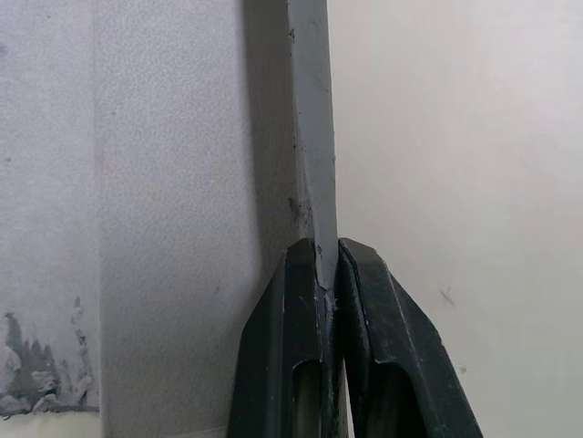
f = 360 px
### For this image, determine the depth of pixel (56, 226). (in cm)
10.5 cm.

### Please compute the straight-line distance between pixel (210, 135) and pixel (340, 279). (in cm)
5.7 cm.

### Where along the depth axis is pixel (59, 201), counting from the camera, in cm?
10.7 cm.

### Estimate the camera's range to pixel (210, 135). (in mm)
105 mm.

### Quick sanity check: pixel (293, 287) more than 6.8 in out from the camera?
No.

